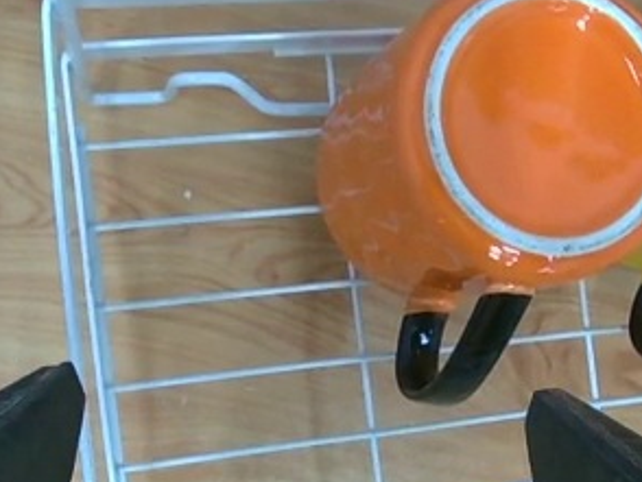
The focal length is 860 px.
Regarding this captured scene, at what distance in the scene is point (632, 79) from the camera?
0.221 metres

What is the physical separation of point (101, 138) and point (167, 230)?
0.042 meters

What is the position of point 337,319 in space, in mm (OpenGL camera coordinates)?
(6, -31, -334)

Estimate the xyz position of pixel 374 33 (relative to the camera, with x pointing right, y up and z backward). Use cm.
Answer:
(2.0, 8.0, -33.5)

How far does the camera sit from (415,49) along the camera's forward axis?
0.697 feet

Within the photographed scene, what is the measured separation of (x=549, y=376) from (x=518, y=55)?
17.5 cm

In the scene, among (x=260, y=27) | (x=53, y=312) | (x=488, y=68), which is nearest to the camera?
(x=488, y=68)

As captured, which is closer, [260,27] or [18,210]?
[18,210]

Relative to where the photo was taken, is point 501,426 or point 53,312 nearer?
point 53,312

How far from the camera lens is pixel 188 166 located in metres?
0.327

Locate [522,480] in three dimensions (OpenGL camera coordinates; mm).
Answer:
(82, -98, -344)

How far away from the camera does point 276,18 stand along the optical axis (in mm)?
338

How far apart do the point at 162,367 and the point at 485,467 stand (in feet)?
0.446

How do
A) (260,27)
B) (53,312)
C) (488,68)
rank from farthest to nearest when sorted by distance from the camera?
(260,27)
(53,312)
(488,68)

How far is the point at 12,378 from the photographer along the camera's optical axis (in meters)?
0.308

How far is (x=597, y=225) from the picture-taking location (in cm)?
21.6

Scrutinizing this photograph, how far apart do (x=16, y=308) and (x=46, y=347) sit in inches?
0.72

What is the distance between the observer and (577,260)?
215mm

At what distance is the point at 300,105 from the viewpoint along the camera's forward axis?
0.331 metres

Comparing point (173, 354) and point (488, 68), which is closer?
point (488, 68)

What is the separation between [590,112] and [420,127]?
0.045m

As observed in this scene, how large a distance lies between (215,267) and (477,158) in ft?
0.469

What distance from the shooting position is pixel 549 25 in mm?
217
